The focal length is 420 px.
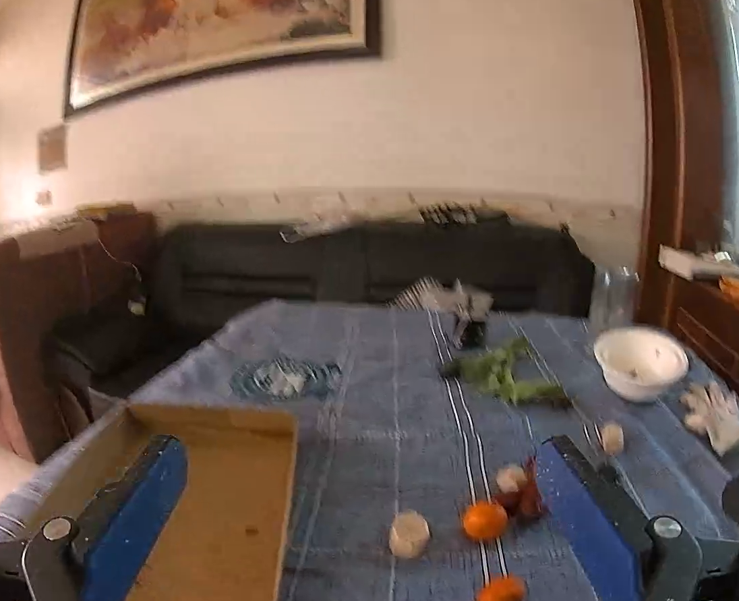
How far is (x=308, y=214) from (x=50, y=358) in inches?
49.10

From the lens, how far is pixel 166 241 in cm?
170.3

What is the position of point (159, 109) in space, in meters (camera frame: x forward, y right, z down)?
(1.757, -1.059, -0.982)

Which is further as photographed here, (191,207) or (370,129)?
(191,207)

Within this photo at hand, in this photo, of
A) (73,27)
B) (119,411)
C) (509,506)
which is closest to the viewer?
(509,506)

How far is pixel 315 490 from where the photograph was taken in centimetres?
35.5

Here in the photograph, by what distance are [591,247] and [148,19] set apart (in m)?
2.477

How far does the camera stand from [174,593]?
8.53 inches

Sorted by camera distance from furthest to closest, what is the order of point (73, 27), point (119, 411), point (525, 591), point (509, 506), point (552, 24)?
point (73, 27)
point (552, 24)
point (119, 411)
point (509, 506)
point (525, 591)

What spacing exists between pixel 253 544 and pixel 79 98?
260.1cm

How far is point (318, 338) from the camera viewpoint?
0.714 meters

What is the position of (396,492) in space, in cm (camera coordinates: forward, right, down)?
(35.5, 2.5, 17.7)

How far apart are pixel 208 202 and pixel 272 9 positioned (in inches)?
38.86

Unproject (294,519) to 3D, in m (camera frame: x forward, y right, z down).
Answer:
(0.315, -0.063, 0.186)

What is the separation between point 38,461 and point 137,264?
996 mm

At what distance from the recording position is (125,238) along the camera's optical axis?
5.345 ft

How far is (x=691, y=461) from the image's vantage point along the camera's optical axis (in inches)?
13.42

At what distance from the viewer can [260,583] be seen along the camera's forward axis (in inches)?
9.51

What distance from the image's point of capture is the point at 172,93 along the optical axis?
67.96 inches

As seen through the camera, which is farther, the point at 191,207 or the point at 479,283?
the point at 191,207

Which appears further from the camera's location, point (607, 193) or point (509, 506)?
point (607, 193)

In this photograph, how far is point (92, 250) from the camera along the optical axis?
1442 millimetres

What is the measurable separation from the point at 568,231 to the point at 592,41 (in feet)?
3.002
